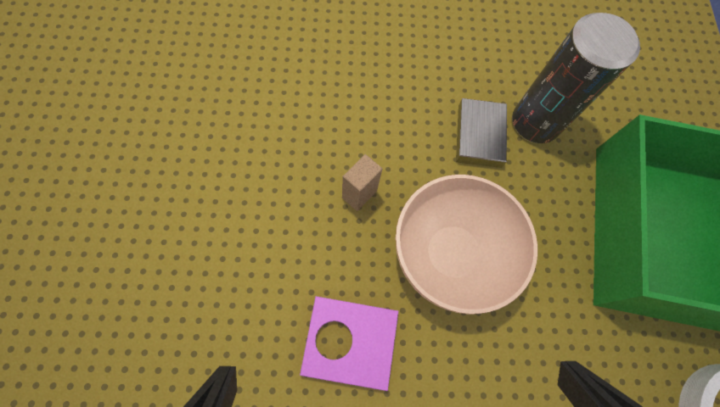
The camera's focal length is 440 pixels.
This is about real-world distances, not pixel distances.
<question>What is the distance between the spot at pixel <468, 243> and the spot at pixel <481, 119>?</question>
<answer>About 129 mm</answer>
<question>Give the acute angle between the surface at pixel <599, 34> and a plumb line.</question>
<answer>About 90 deg</answer>
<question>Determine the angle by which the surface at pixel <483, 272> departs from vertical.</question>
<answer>About 61 deg</answer>
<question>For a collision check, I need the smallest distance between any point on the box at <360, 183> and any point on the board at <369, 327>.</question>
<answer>About 87 mm</answer>
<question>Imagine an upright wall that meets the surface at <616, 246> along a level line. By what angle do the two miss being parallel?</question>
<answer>About 0 deg</answer>
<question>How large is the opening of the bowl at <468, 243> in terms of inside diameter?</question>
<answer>About 115 mm</answer>
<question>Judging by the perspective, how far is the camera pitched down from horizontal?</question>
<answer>About 71 deg</answer>
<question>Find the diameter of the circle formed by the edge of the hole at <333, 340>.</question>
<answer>About 32 mm</answer>
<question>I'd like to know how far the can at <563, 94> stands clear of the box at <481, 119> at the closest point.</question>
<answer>About 10 mm</answer>
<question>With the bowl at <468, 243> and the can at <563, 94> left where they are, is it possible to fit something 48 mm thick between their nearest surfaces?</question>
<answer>Yes</answer>
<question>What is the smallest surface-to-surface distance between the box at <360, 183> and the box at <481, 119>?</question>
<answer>About 87 mm</answer>
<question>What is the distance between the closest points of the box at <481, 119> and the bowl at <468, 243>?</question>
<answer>About 38 mm</answer>
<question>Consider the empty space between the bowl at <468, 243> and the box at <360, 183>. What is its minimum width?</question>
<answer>About 33 mm</answer>
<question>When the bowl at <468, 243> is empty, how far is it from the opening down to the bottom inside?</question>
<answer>About 43 mm</answer>
